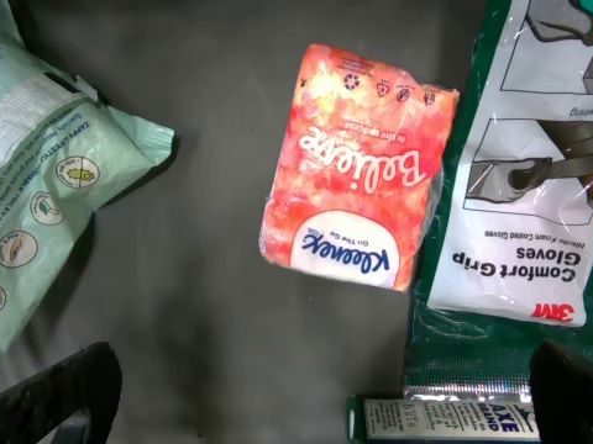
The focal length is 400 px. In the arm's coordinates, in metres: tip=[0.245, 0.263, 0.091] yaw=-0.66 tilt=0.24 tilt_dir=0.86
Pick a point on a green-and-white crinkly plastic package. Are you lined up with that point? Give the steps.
Green-and-white crinkly plastic package: pixel (38, 152)
Spot straight below the gripper: (322, 267)
Error right in the image ≈ -0.087 m
Error up in the image ≈ 0.047 m
Image right, in the arm's axes = (cos(yaw), sin(yaw)) = (cos(-0.66), sin(-0.66)) = (0.790, -0.613)
Image up, in the arm's axes = (-sin(yaw), cos(yaw)) = (0.613, 0.790)
Move = error right × image right + error up × image up = -0.087 × (0.790, -0.613) + 0.047 × (0.613, 0.790) = (-0.040, 0.090) m
New position = tip + move = (0.245, 0.263) + (-0.040, 0.090) = (0.205, 0.353) m
Distance to move = √((-0.040)² + 0.090²) = 0.098 m
Lined up (within 0.02 m)? 0.098 ≥ 0.02, so no
